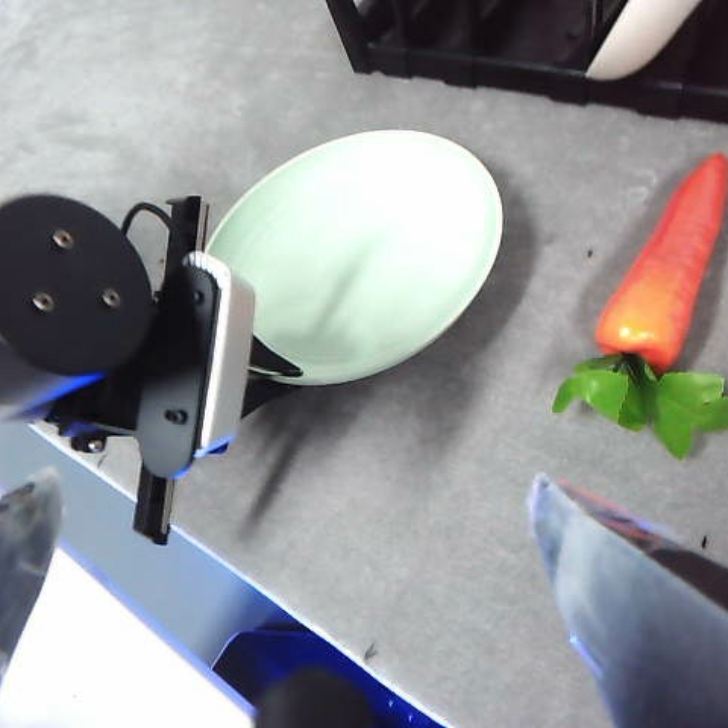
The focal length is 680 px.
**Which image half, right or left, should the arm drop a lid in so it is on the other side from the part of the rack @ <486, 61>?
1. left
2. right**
1.

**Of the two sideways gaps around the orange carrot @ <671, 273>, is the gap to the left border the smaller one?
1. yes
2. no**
2.

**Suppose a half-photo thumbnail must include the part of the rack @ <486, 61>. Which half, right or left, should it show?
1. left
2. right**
2.

